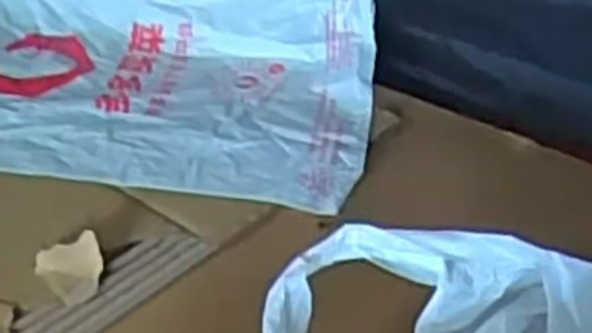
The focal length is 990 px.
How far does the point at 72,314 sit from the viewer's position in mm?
539

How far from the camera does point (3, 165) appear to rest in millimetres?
650

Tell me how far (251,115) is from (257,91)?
0.131 ft

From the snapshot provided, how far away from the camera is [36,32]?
0.808 m

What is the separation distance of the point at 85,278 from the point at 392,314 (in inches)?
6.73

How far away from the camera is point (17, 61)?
2.505 ft

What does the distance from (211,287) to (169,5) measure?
30.2 cm

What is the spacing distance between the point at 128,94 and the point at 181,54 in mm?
78

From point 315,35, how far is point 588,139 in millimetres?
218

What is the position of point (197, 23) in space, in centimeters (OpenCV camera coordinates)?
(-7.8, -11.3, 77.8)

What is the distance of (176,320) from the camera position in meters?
0.543

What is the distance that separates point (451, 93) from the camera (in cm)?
75.1

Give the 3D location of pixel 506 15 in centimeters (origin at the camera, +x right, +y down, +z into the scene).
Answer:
(14.8, -10.6, 69.2)

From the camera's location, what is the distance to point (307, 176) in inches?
25.48

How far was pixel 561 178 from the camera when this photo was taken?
65.8cm

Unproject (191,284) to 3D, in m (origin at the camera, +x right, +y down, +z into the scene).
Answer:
(-0.059, 0.066, 0.563)

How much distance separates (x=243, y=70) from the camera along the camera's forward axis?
2.491ft

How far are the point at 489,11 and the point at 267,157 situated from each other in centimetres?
19.1
